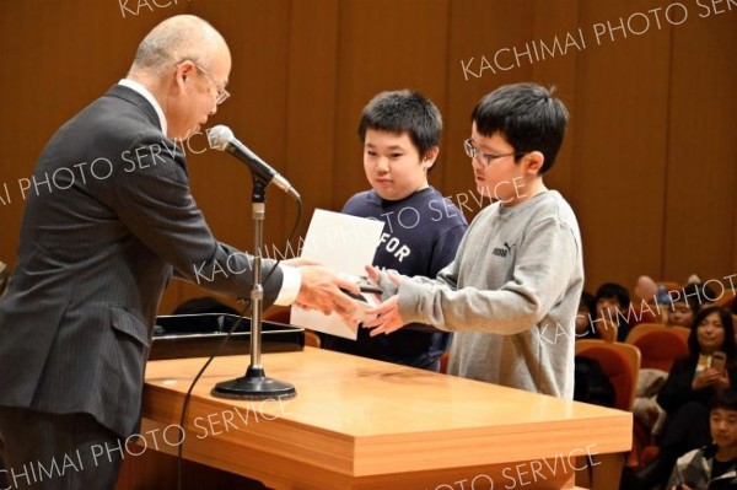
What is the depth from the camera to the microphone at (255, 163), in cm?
424.5
